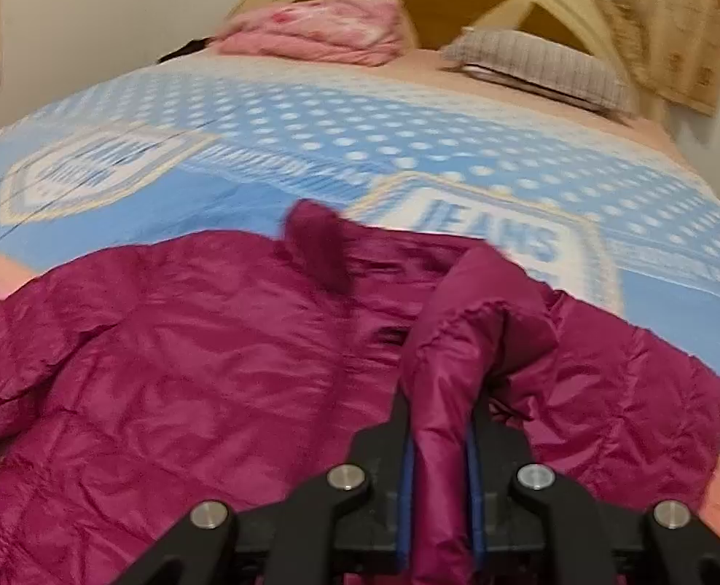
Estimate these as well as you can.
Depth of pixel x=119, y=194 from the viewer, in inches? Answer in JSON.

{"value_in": 18.7}

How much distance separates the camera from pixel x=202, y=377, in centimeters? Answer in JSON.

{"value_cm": 26.6}

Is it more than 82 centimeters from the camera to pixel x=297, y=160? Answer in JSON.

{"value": false}

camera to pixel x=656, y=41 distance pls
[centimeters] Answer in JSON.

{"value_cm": 109.0}

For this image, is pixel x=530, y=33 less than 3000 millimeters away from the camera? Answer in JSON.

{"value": true}

